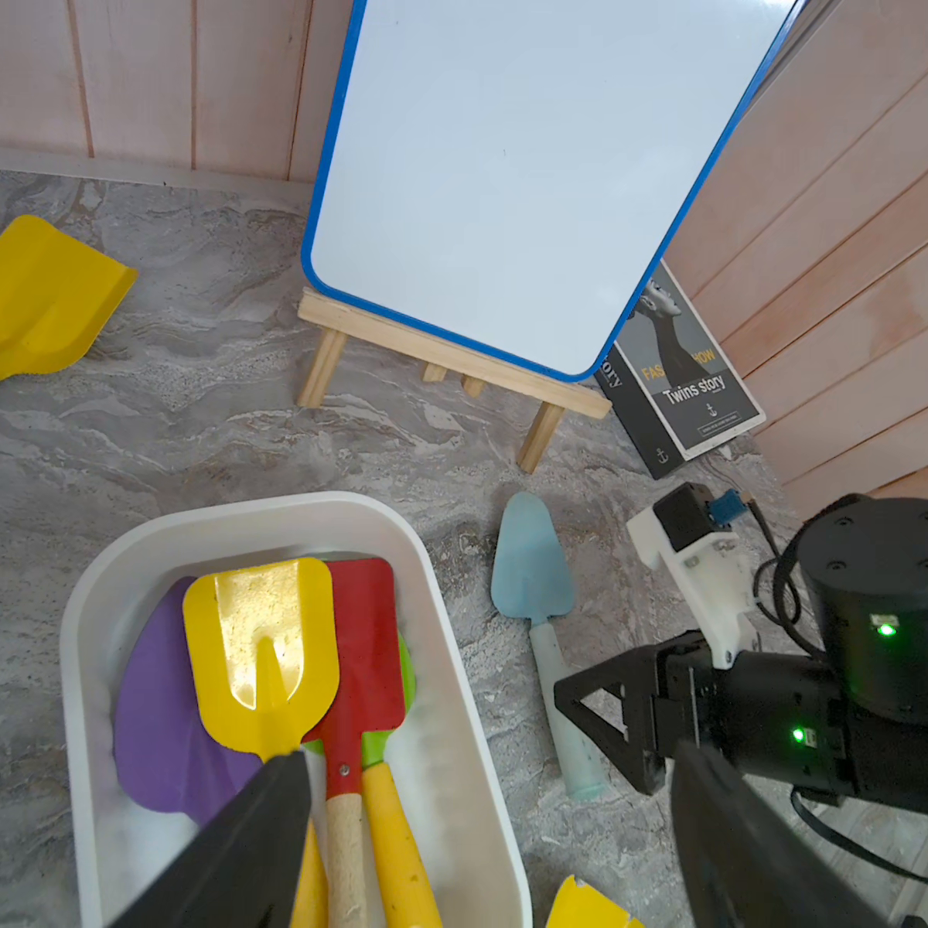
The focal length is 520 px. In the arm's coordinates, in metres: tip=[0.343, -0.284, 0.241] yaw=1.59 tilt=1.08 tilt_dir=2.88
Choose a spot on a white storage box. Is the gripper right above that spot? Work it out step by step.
White storage box: pixel (130, 839)
Spot straight below the gripper: (289, 798)
Gap right in the image ~ -0.066 m
Gap up in the image ~ -0.016 m
Image right, in the arm's axes = (cos(yaw), sin(yaw)) = (cos(1.59), sin(1.59)) = (-0.019, 1.000)
Image up, in the arm's axes = (-sin(yaw), cos(yaw)) = (-1.000, -0.019)
Move = gap right * image right + gap up * image up = -0.066 * (-0.019, 1.000) + (-0.016) * (-1.000, -0.019) = (0.017, -0.066) m
New position = tip + move = (0.343, -0.284) + (0.017, -0.066) = (0.360, -0.350) m
Length of the move = sqrt(0.017**2 + (-0.066)**2) = 0.068 m
Lined up (within 0.02 m)? 0.068 >= 0.02, so no
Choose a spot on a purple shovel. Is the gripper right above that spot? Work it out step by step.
Purple shovel: pixel (187, 775)
Spot straight below the gripper: (289, 798)
Gap right in the image ~ -0.050 m
Gap up in the image ~ 0.008 m
Image right, in the arm's axes = (cos(yaw), sin(yaw)) = (cos(1.59), sin(1.59)) = (-0.019, 1.000)
Image up, in the arm's axes = (-sin(yaw), cos(yaw)) = (-1.000, -0.019)
Move = gap right * image right + gap up * image up = -0.050 * (-0.019, 1.000) + 0.008 * (-1.000, -0.019) = (-0.007, -0.050) m
New position = tip + move = (0.343, -0.284) + (-0.007, -0.050) = (0.336, -0.334) m
Length of the move = sqrt((-0.007)**2 + (-0.050)**2) = 0.050 m
Lined up (within 0.02 m)? 0.050 >= 0.02, so no
